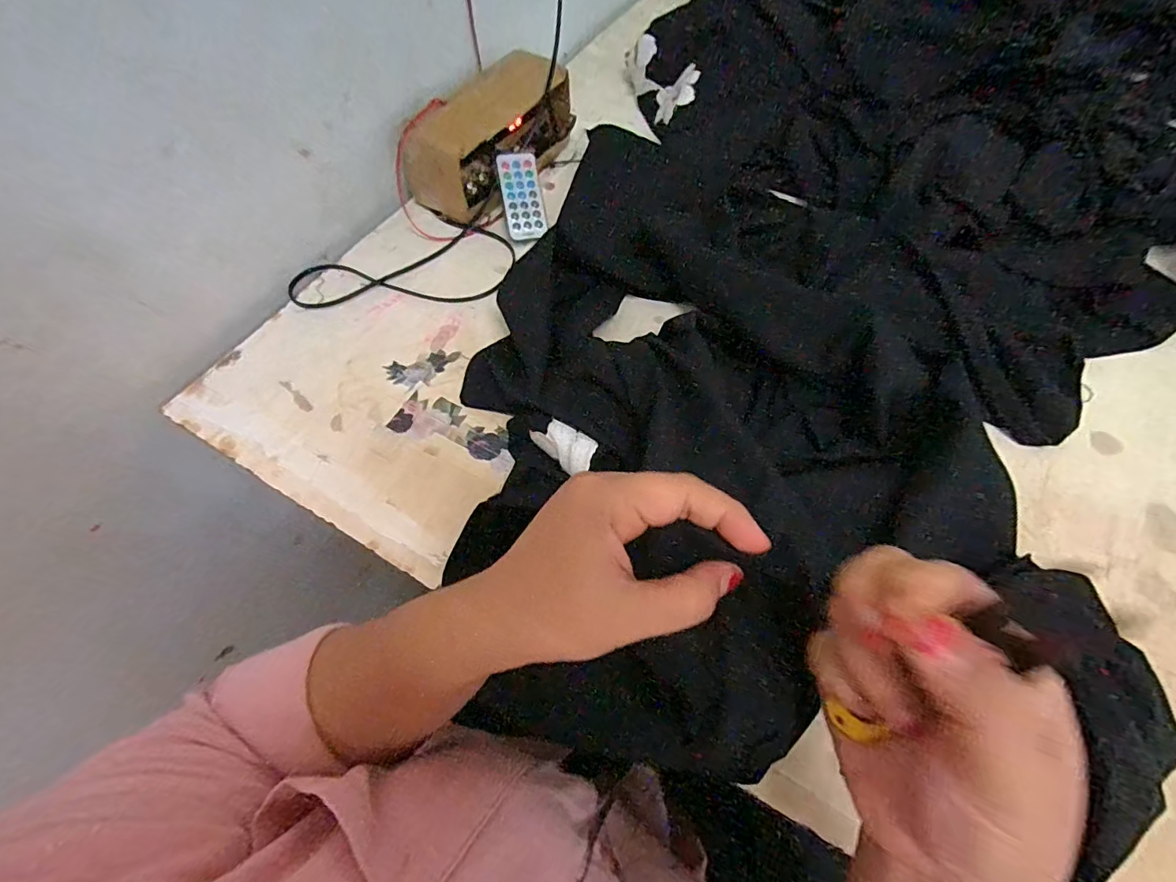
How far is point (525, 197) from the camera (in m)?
0.496
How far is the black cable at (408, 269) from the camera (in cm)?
48.6
